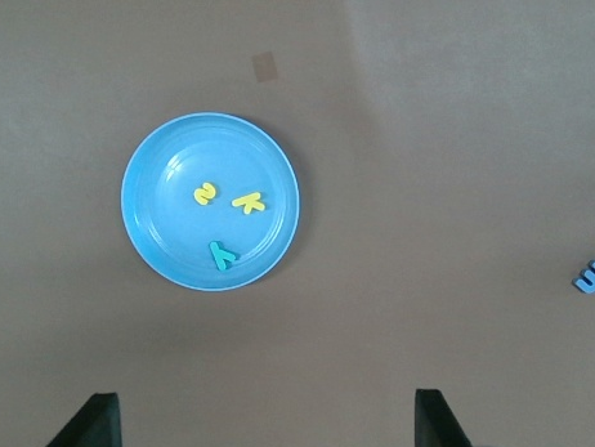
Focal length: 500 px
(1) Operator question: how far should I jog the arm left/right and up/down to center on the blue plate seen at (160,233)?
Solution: I'd say 15.2 cm left and 0.1 cm up.
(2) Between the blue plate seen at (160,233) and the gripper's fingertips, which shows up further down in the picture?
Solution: The gripper's fingertips are further down in the picture.
